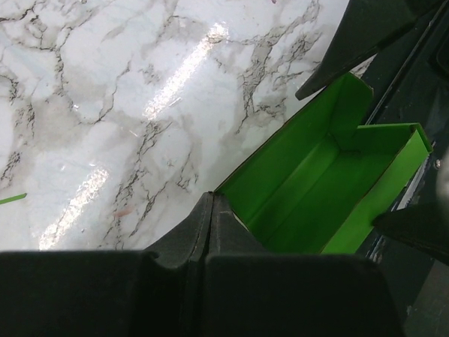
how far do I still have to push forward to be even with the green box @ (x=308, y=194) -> 5.1 cm
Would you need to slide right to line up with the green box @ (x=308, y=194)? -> yes
